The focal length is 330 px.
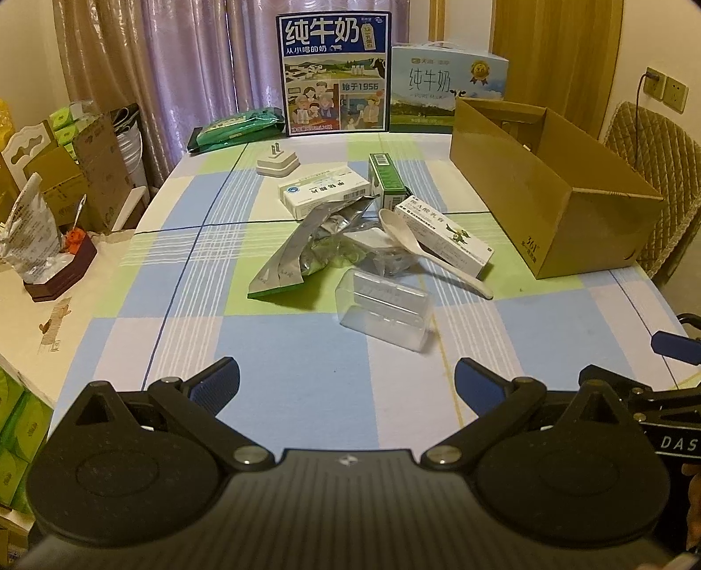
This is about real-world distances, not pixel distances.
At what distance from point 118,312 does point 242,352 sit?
0.607ft

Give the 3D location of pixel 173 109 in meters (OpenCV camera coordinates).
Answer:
(-0.890, -0.880, 1.316)

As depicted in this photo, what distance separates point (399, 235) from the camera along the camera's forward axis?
0.348 metres

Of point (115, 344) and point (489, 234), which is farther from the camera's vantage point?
point (489, 234)

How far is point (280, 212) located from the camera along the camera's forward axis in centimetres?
46.4

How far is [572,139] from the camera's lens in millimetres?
462

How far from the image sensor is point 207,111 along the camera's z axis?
1379 mm

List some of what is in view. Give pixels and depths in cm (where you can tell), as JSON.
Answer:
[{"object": "green box", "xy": [385, 179], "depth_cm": 41.6}, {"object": "clear plastic case", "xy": [383, 313]}, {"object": "white medicine box", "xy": [322, 192], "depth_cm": 45.4}, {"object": "white spoon", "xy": [401, 232], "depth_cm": 35.3}, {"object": "silver foil pouch", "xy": [292, 254], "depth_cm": 32.1}, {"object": "white plug adapter", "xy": [278, 162], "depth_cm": 52.1}]

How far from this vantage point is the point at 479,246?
0.363 m

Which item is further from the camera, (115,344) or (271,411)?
(115,344)

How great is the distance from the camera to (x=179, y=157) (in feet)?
4.892

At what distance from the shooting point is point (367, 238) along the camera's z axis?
357 millimetres

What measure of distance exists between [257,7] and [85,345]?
1511 mm

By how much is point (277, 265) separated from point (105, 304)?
245mm

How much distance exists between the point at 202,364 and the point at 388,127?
0.612m

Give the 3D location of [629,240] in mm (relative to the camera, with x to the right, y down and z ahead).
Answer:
(385, -60, 331)

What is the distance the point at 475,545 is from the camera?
3.5 cm

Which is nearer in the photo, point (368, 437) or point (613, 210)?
point (368, 437)
